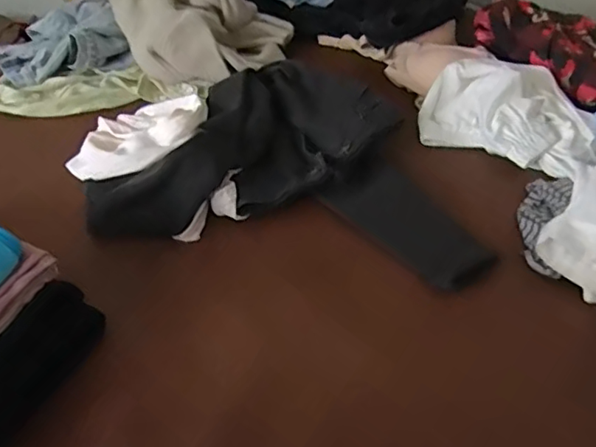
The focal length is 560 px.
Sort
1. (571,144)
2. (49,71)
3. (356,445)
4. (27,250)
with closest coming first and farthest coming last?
(27,250), (356,445), (571,144), (49,71)

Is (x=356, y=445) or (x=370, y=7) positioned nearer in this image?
(x=356, y=445)

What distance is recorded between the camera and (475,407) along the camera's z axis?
713 millimetres

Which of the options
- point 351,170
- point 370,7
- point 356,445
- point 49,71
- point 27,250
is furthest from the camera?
point 370,7

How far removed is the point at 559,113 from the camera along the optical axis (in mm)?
937

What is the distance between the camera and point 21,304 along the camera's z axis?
57.5 centimetres

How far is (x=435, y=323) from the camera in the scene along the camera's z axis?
746 mm

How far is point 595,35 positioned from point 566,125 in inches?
15.76

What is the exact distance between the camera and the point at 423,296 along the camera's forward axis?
752mm

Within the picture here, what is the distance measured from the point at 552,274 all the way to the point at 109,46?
0.882 meters

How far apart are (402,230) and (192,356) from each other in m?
0.325

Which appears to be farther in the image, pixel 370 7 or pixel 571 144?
pixel 370 7

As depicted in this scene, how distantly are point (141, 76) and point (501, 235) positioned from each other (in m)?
0.722

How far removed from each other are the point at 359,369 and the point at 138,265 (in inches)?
13.07

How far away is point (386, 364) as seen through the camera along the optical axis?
2.426 feet

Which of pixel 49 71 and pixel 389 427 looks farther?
pixel 49 71

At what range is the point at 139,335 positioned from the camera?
681 mm

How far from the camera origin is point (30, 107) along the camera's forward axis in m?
1.024

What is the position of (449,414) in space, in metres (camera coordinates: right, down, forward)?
(0.195, 0.246, 0.717)

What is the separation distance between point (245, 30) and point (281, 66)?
0.193 meters

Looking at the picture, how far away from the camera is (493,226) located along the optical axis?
30.96 inches

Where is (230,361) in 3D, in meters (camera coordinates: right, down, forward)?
(-0.084, 0.173, 0.697)

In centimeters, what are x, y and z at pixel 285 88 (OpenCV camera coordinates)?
(-2.2, -24.3, 100.6)
